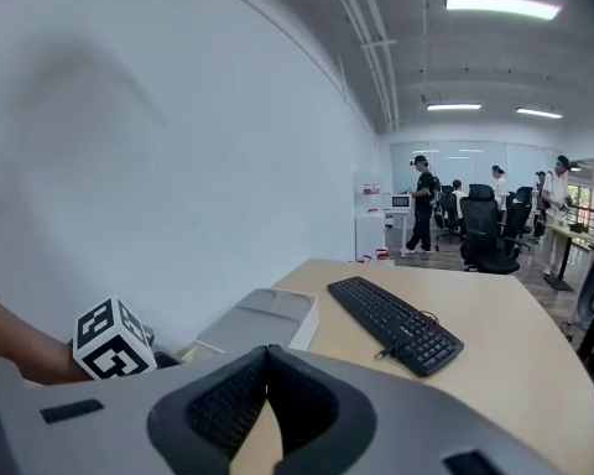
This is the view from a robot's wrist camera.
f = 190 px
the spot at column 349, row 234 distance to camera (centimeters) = 179
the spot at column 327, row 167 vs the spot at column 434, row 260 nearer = spot at column 327, row 167
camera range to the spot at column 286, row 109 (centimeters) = 83
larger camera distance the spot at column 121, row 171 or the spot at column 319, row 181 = spot at column 319, row 181
